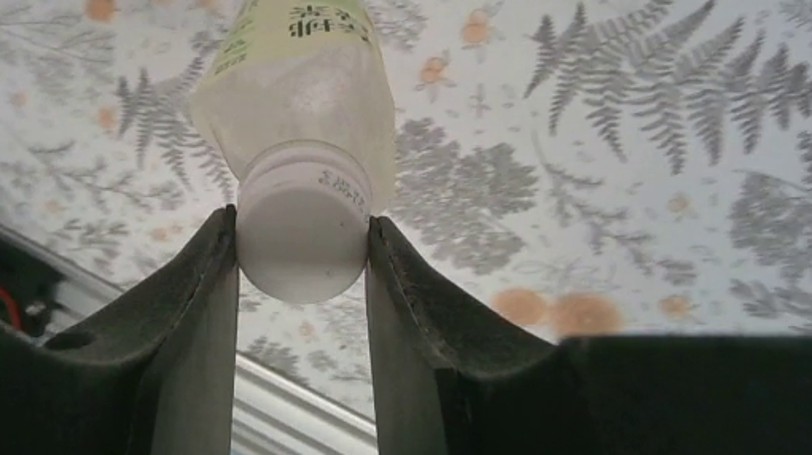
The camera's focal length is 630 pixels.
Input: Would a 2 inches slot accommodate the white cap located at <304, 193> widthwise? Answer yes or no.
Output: yes
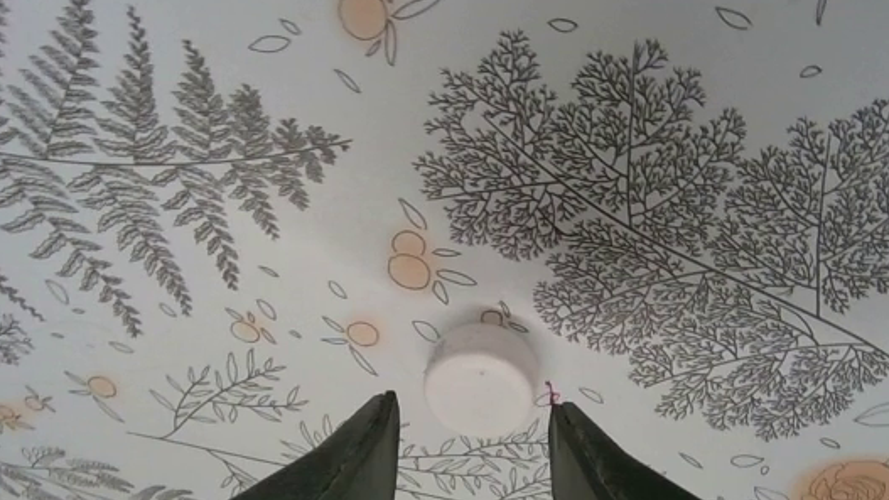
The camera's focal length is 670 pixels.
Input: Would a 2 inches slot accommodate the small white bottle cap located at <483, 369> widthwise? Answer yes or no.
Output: yes
